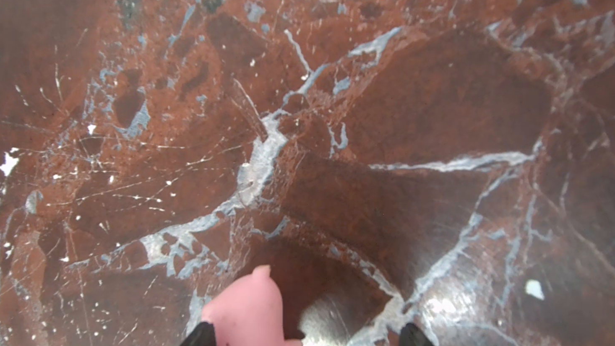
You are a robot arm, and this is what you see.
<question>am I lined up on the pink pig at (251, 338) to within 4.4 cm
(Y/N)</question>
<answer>Y</answer>
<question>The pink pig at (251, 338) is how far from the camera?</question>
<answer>Approx. 10.4 cm</answer>
